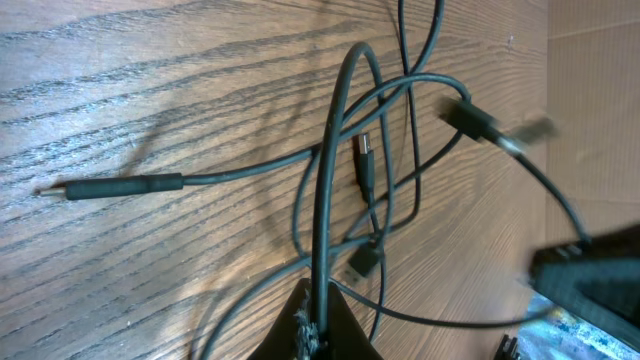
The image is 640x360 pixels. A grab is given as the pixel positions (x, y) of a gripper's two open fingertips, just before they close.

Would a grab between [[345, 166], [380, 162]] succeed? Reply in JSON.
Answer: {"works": true}

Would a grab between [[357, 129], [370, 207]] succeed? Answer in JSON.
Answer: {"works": false, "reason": "slips"}

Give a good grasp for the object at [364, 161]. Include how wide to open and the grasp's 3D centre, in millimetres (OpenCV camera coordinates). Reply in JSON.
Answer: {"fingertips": [[350, 171], [376, 164]], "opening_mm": 31, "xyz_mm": [30, -9, 227]}

